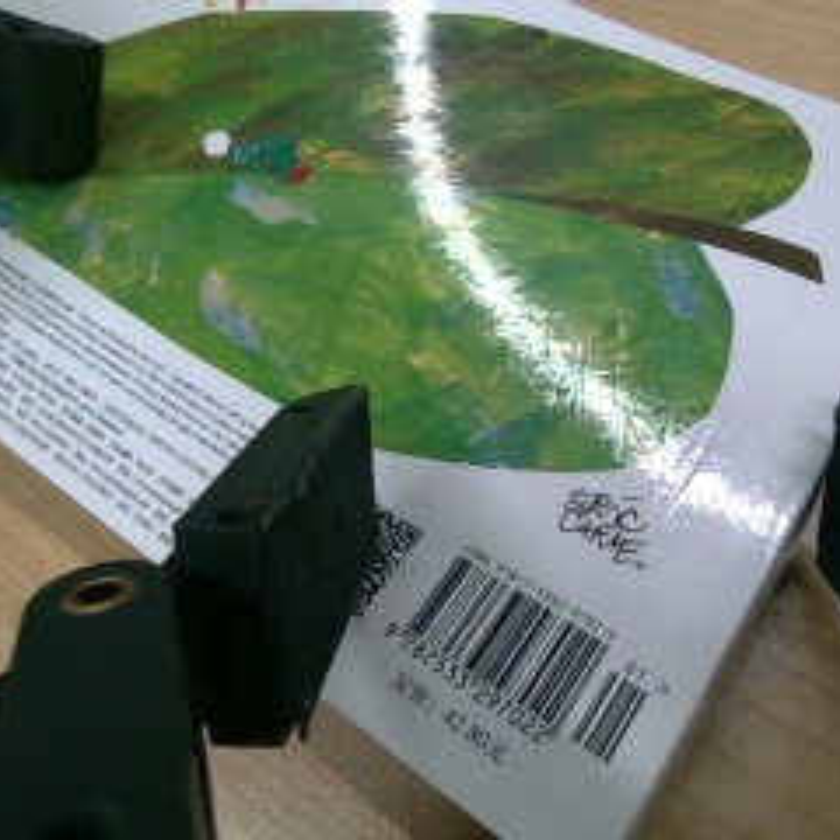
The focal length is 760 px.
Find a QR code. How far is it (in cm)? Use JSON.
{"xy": [400, 533], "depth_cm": 9.6}
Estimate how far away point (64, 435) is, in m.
0.108
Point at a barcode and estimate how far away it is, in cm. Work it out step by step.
Pixel: (519, 649)
Endpoints: (435, 590), (582, 691)
Span in the image = sqrt((582 - 435)^2 + (691 - 590)^2) = 178 px
Actual span: about 2.1 cm
Distance from the camera = focal length * actual span / span in the image = 760 * 2.1 / 178 = 9.0 cm
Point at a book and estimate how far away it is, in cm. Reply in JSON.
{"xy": [470, 204], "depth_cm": 12.7}
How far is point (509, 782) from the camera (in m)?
0.080
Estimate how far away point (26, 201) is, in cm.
14.3
